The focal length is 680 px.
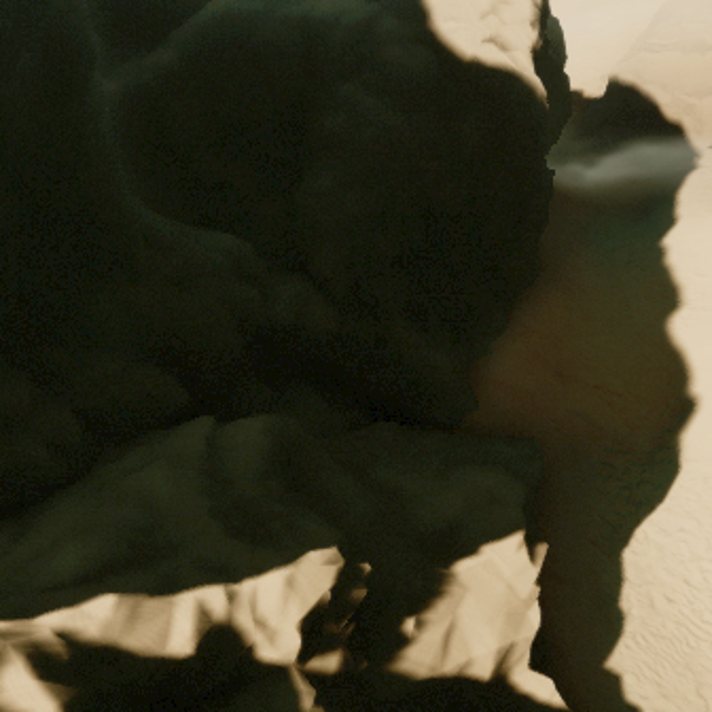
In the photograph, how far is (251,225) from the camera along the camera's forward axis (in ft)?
80.1

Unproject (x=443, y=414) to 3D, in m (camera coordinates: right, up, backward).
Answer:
(2.99, -1.96, -22.07)

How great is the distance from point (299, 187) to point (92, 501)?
13.9 m

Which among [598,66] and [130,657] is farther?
[598,66]

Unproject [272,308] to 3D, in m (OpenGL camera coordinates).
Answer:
(-2.41, 1.40, -21.78)

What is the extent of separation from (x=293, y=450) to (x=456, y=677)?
670cm

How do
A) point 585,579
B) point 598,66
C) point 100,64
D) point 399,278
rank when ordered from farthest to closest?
point 598,66 → point 100,64 → point 399,278 → point 585,579

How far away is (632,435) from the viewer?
67.9 ft

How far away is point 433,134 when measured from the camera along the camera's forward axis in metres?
22.5

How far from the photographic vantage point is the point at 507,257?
80.3 feet

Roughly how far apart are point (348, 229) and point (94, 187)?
7.39 metres

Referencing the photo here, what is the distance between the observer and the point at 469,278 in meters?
24.1

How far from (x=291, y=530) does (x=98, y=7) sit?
21908mm

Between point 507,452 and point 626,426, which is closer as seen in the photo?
point 507,452

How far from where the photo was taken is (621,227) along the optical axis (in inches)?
1135

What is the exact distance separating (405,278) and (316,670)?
1440cm

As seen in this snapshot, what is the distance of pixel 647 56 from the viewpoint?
109 ft

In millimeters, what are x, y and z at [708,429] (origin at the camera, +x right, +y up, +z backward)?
(10866, -2245, -19315)

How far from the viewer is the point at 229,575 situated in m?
12.0

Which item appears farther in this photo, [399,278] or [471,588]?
[399,278]

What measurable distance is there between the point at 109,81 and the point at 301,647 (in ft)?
69.2

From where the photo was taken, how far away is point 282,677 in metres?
10.8

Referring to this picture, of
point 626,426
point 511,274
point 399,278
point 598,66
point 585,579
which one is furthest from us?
point 598,66
